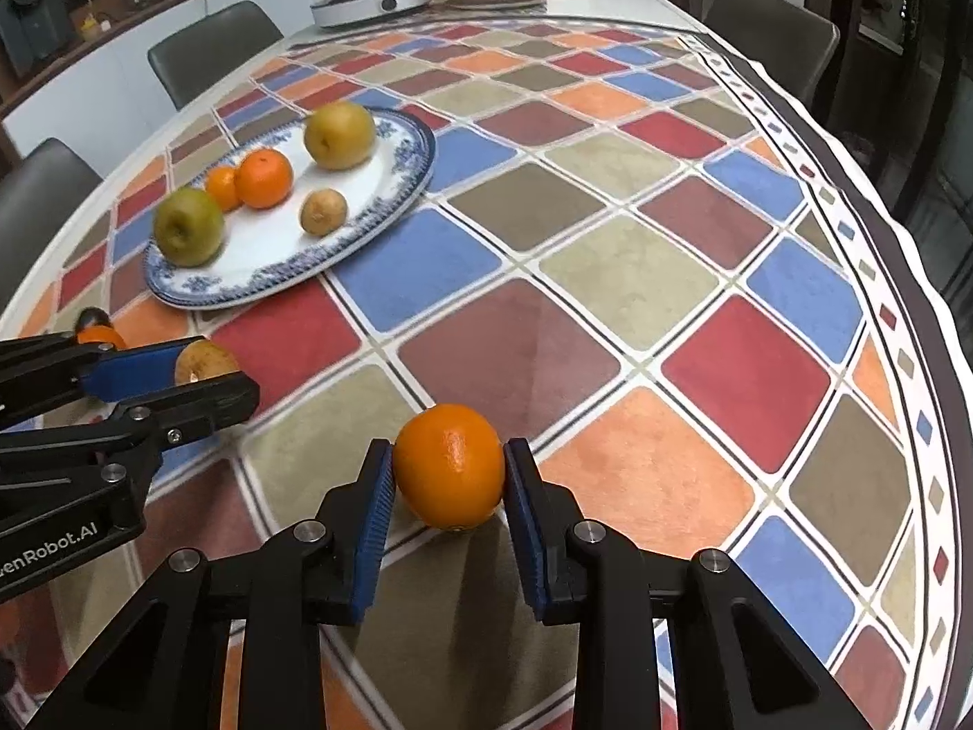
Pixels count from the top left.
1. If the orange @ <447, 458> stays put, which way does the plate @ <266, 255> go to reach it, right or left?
right
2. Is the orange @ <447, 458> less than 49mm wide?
yes
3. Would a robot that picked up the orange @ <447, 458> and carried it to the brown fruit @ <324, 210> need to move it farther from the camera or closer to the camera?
farther
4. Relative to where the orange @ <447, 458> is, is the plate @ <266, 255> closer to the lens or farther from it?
farther
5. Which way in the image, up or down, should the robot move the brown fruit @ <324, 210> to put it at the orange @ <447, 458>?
down
